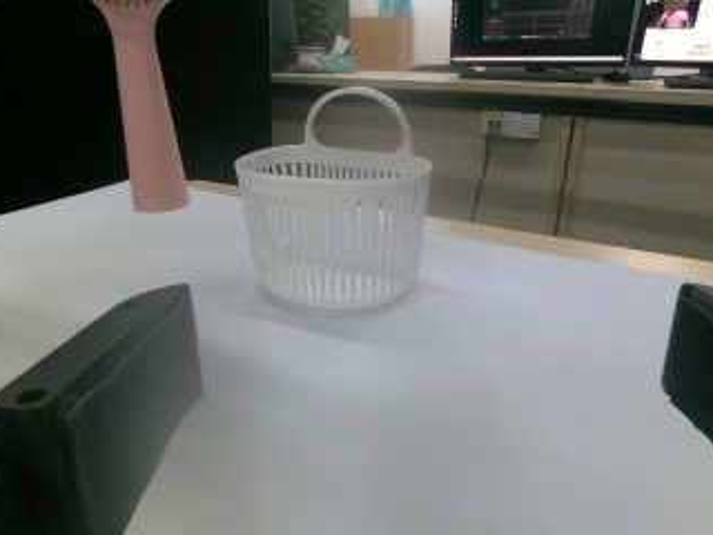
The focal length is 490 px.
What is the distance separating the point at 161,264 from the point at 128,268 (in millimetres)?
26

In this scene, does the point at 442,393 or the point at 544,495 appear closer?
the point at 544,495

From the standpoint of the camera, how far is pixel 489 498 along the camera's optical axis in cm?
19.5

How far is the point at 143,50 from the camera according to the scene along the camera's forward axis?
0.257 metres

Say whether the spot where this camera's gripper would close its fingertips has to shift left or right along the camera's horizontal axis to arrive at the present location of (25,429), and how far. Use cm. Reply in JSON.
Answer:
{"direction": "left", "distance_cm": 5.3}

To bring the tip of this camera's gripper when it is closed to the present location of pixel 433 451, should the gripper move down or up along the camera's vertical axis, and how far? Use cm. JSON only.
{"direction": "down", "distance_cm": 7.6}

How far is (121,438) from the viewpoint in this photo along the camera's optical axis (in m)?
0.067

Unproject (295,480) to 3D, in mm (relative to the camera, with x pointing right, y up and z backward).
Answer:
(-26, -91, -208)

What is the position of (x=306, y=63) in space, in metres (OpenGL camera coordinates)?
(-0.211, 0.874, -2.086)

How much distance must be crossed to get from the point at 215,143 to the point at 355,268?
1.133 m

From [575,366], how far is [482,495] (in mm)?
112

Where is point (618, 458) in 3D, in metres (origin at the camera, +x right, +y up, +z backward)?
(0.118, -0.086, -0.210)

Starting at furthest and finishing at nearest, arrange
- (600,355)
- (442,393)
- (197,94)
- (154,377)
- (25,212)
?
(197,94)
(25,212)
(600,355)
(442,393)
(154,377)

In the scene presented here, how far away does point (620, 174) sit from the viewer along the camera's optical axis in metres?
1.338

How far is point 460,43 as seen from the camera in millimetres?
1758

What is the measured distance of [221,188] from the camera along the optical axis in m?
0.719

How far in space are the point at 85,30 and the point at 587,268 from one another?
1.010 m

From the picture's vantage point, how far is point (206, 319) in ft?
1.091

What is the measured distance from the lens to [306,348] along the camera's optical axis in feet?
0.977

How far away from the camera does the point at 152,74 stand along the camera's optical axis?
26.2 cm

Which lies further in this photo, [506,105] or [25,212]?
[506,105]

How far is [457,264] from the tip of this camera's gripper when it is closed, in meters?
0.301

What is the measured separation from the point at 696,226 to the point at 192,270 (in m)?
1.414

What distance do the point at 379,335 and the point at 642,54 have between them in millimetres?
1611

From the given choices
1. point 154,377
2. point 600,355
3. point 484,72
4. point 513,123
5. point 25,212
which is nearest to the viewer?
point 154,377

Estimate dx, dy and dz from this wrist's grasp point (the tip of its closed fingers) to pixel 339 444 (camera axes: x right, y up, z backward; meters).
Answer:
(-0.023, -0.074, -0.115)

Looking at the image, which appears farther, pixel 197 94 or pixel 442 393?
pixel 197 94
